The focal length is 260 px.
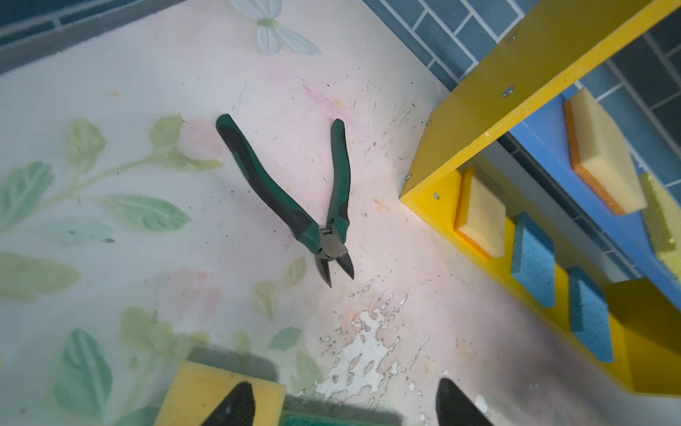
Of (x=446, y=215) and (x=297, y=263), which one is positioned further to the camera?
(x=446, y=215)

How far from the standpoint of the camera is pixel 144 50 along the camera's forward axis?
256 millimetres

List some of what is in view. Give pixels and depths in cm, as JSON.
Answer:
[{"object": "tan sponge", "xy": [483, 214], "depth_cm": 34.8}]

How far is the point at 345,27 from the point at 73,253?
428 mm

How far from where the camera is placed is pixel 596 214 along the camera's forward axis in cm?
24.5

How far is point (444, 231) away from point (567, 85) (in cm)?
17.9

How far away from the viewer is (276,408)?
0.543ft

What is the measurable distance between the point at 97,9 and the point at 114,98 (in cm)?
15.0

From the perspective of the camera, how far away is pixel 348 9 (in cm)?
46.1

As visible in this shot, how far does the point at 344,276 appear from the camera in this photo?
254 mm

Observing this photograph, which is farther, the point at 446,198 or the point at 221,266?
the point at 446,198

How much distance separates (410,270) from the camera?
296mm

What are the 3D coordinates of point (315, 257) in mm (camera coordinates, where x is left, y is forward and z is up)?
(24, 248, -41)

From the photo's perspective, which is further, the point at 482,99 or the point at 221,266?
the point at 482,99

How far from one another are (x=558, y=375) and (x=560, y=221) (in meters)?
0.304

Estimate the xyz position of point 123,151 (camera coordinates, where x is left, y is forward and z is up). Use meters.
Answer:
(0.167, 0.211, 0.044)

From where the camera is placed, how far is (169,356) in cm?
16.9

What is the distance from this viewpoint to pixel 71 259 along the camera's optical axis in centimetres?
16.8
